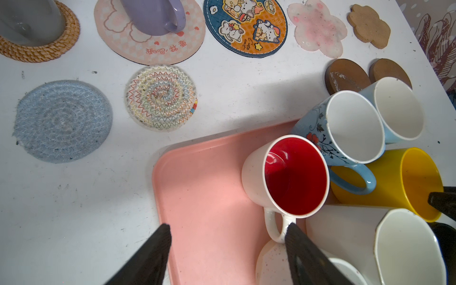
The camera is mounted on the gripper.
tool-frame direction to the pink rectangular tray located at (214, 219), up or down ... down
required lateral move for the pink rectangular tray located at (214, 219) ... left
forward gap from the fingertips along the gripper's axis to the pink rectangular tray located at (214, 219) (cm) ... 9
